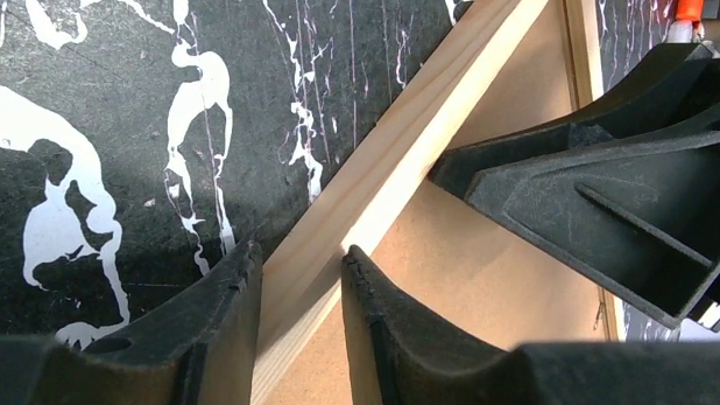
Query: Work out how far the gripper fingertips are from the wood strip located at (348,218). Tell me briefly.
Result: 1.8 centimetres.
